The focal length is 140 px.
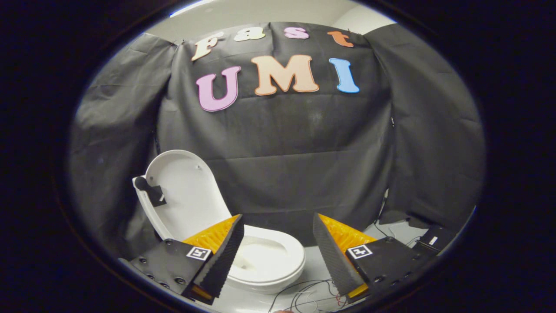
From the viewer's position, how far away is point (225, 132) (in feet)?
2.421

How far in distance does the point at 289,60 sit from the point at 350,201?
3.369 feet

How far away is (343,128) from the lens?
0.750 meters

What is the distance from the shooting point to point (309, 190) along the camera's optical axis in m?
0.797

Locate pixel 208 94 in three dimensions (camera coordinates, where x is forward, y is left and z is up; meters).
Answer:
(0.674, 0.431, 0.460)

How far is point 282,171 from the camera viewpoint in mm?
781

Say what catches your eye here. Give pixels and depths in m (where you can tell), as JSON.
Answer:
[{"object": "lid", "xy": [186, 195]}, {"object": "dark box", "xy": [432, 241]}, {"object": "small dark knob", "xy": [145, 186]}, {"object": "black cloth", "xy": [304, 174], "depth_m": 0.788}]

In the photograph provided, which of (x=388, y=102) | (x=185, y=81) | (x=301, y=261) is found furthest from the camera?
(x=388, y=102)

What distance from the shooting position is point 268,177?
2.564 feet

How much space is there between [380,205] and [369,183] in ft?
0.930

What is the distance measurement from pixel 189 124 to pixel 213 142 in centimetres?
22.1

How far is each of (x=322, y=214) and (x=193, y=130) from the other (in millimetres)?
972

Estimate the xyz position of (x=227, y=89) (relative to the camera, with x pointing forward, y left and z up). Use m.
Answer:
(0.661, 0.300, 0.465)

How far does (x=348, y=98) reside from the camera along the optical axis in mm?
696

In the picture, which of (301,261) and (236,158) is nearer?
(301,261)

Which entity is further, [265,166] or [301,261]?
[265,166]

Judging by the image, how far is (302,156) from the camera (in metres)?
0.777

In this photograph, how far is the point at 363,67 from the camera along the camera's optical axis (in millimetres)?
636
